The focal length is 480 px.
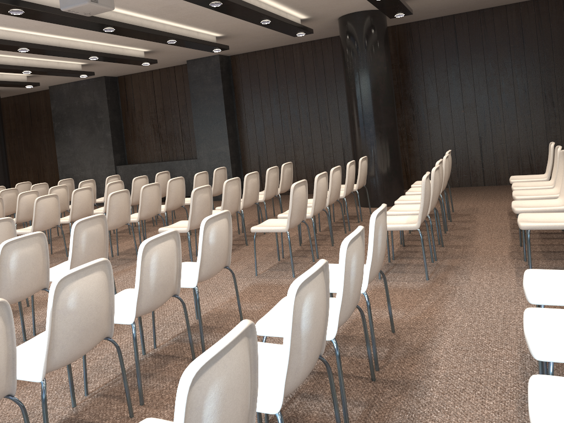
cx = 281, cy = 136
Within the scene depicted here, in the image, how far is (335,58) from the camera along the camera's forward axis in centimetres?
971

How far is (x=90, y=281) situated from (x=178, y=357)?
3.98 feet

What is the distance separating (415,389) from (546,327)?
0.80m

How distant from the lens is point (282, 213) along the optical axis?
5.45 metres

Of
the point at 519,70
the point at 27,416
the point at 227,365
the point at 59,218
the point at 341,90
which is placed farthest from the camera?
the point at 341,90

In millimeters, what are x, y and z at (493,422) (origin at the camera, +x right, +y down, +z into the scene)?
(967, 1302, 2204)

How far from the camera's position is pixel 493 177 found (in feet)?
28.4

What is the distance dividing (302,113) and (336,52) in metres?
1.43

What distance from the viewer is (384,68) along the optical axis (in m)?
7.74

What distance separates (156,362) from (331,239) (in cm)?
286

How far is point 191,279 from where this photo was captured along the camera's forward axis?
3302 mm

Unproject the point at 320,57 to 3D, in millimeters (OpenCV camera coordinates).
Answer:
(781, -1619, 9845)

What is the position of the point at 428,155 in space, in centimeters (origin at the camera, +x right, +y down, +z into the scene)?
(275, 34, 909)

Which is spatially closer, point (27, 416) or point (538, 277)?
point (27, 416)

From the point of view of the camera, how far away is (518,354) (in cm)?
277

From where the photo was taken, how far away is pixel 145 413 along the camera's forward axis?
2.58m

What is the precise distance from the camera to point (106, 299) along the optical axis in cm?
241

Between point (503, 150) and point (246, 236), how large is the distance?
4.93 m

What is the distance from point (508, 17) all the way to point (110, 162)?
9.19 metres

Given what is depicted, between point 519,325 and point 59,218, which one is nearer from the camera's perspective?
point 519,325

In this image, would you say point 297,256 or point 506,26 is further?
point 506,26

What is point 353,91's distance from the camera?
7841 mm

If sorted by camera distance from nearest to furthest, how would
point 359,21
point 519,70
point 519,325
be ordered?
point 519,325
point 359,21
point 519,70
